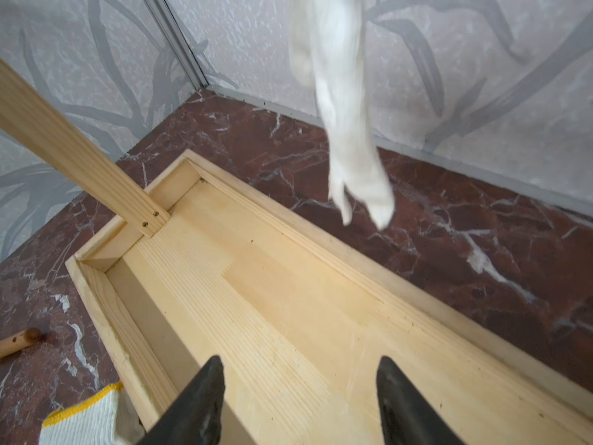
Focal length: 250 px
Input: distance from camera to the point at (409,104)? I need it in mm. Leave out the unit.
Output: 351
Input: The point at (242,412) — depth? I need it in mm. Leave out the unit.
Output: 251
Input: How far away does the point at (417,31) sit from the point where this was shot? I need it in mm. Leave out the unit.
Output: 284
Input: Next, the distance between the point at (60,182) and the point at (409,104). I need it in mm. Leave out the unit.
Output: 711
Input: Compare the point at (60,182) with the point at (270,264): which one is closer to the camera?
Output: point at (270,264)
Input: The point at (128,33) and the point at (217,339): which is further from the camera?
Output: point at (128,33)
